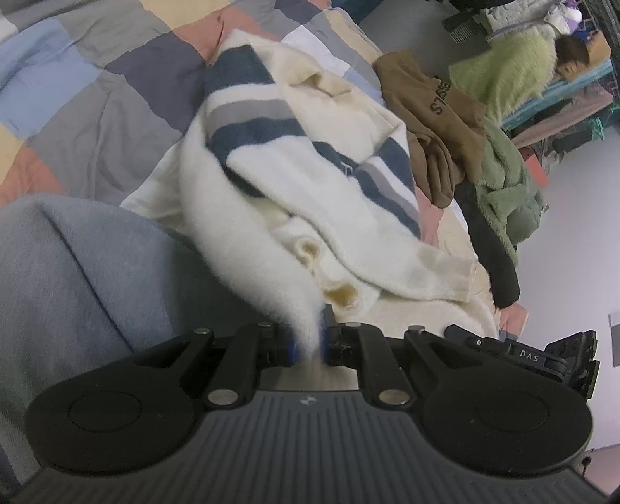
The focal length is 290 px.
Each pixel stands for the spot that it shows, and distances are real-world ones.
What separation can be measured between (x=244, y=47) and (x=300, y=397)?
52.0 cm

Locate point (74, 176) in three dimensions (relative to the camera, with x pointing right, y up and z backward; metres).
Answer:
(-0.267, 0.084, -0.245)

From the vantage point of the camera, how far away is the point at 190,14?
1.318 ft

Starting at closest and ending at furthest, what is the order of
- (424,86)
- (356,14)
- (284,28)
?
(284,28)
(424,86)
(356,14)

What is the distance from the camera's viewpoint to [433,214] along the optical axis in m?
0.70

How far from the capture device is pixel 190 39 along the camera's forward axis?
1.287ft

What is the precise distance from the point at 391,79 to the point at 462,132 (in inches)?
10.69

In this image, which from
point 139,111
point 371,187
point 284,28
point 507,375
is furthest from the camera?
point 284,28

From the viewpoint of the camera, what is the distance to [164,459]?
39mm

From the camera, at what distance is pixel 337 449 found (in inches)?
1.82

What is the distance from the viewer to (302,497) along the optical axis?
0.04 metres

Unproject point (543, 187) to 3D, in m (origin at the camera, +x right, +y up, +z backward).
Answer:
(1.935, 0.512, -1.806)

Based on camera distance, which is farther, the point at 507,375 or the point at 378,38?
the point at 378,38

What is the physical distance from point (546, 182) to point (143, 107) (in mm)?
2642

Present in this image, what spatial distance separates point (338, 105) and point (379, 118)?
0.10 metres

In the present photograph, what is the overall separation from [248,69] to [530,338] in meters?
2.09

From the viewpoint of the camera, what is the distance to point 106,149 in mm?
274

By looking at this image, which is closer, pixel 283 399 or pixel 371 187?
pixel 283 399

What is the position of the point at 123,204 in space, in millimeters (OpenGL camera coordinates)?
(-211, 51, -282)

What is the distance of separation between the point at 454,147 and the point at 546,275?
1.57 metres

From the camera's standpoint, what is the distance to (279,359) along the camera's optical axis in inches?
3.79

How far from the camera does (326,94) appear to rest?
0.55 metres

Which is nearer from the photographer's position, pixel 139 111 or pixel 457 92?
pixel 139 111
